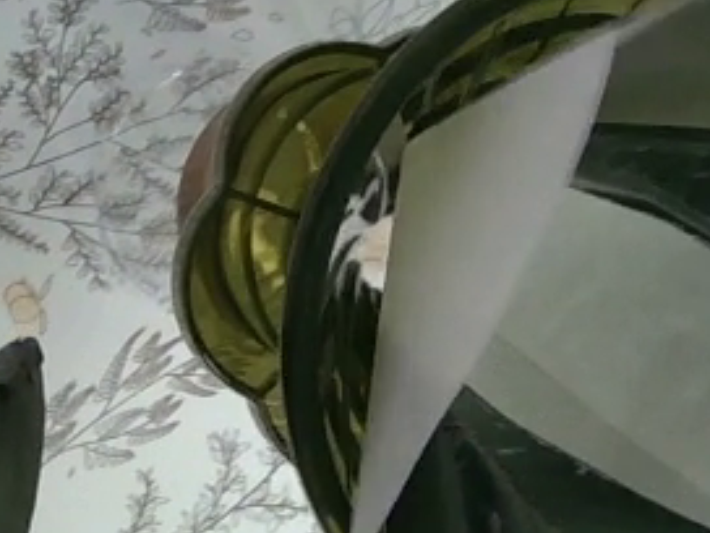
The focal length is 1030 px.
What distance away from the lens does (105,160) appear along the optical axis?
0.322 meters

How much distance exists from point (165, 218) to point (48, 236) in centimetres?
3.9

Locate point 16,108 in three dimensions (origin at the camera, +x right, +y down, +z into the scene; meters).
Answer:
(-0.106, -0.049, 0.308)

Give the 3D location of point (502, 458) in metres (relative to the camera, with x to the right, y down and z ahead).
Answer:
(0.014, 0.018, 0.101)

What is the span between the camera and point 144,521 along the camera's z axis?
34.5 cm

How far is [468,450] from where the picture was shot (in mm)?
105

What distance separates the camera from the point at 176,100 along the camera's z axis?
0.329 metres

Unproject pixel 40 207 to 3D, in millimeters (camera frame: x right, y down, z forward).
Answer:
(-100, -19, 315)

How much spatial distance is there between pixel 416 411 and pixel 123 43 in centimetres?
23.3

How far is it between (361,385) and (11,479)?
46mm

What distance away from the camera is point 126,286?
0.331 meters

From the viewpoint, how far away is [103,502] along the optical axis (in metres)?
0.338

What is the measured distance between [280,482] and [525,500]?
11.12 inches

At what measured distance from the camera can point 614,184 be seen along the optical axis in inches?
5.61

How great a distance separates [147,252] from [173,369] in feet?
0.135

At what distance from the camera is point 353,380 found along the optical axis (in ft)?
0.442

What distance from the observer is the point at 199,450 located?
350 mm
